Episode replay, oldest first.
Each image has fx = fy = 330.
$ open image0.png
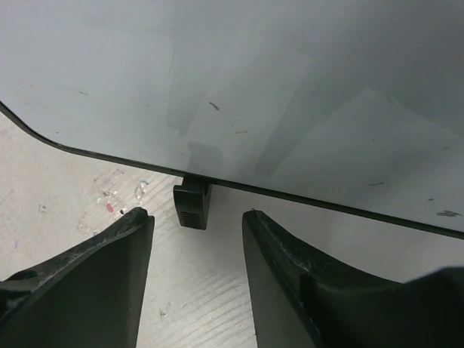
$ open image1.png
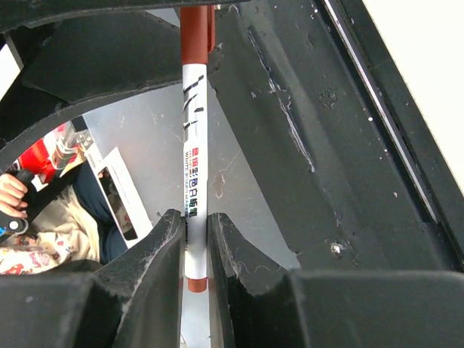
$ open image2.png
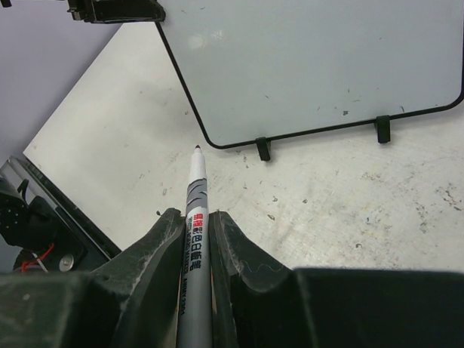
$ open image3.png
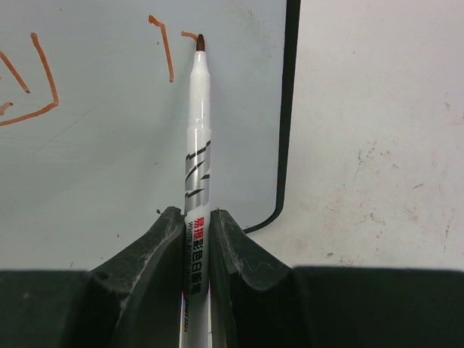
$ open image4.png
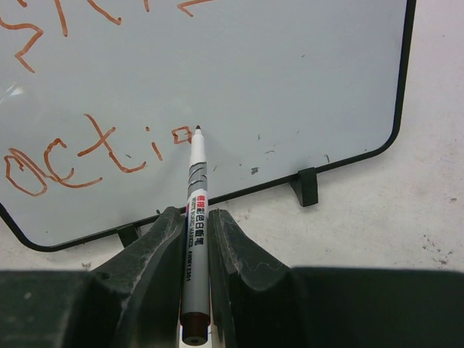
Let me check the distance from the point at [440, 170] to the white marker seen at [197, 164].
Approx. 22.3cm.
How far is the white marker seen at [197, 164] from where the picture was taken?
Approx. 17.4cm.
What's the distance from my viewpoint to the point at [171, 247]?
Approx. 9.3cm.
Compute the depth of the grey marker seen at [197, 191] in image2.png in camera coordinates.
Approx. 14.8cm.
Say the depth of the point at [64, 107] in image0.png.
Approx. 11.5cm.
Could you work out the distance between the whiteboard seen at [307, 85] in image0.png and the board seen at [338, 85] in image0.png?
Approx. 0.7cm.
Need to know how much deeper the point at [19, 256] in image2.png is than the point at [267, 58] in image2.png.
Approx. 17.5cm.
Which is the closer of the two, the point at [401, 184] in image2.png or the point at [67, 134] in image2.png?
The point at [401, 184] in image2.png.
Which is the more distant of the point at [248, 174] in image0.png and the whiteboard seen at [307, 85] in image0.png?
The point at [248, 174] in image0.png.
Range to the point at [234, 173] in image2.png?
Approx. 46.0cm.
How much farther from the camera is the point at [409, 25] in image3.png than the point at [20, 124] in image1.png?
20.4cm.
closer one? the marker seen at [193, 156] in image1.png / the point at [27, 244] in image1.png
The marker seen at [193, 156] in image1.png.
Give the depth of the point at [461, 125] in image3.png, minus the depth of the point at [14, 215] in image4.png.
8.8cm.
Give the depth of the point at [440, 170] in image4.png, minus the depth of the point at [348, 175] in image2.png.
-11.0cm.
